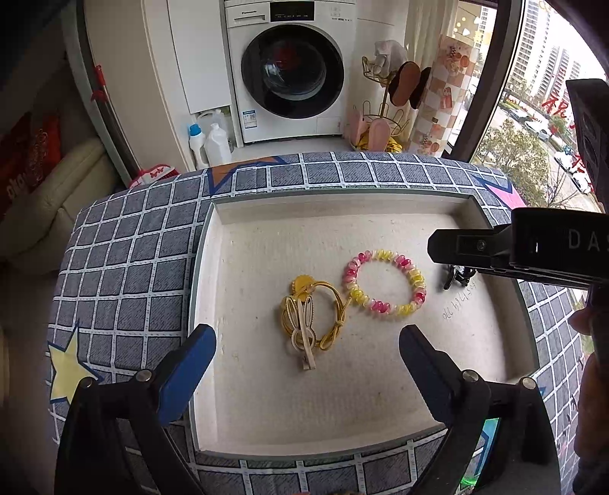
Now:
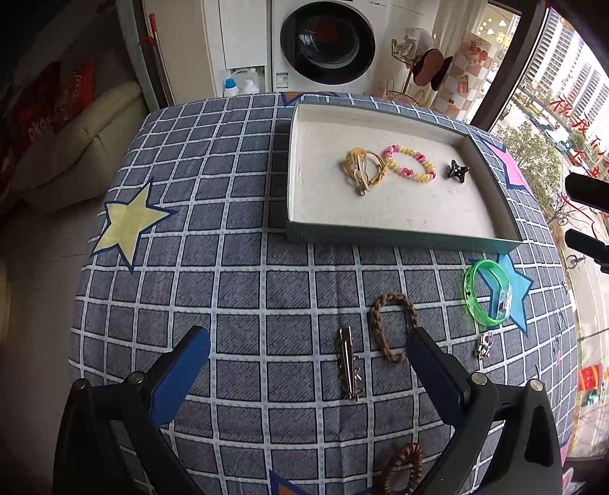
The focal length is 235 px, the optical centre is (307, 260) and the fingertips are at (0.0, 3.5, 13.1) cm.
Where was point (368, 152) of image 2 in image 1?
[318, 284]
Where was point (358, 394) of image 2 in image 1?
out of view
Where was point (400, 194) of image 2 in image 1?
[368, 350]
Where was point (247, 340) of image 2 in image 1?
out of view
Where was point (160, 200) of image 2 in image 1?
[87, 357]
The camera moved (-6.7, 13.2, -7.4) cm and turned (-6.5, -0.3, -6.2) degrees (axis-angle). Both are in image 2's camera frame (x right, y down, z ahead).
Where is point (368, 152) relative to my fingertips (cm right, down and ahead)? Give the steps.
In image 1: (318, 284)
Lens distortion: too large to triangulate
Estimated depth ≈ 26.3 cm
Right of the camera ≈ 7.6 cm
Down from the camera ≈ -13.4 cm
From the fingertips = (right, down, depth) - fingertips = (7.6, -13.4, 26.3) - (0.0, 3.5, 13.1) = (7.6, -16.9, 13.2) cm
Between the fingers? no
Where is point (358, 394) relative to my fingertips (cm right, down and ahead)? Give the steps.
In image 1: out of view, so can't triangulate
Estimated depth ≈ 16.8 cm
Right of the camera ≈ 4.2 cm
Down from the camera ≈ 11.0 cm
From the fingertips = (right, down, depth) - fingertips = (4.2, 11.0, 16.8) - (0.0, 3.5, 13.1) = (4.2, 7.5, 3.7) cm
Between the fingers? no
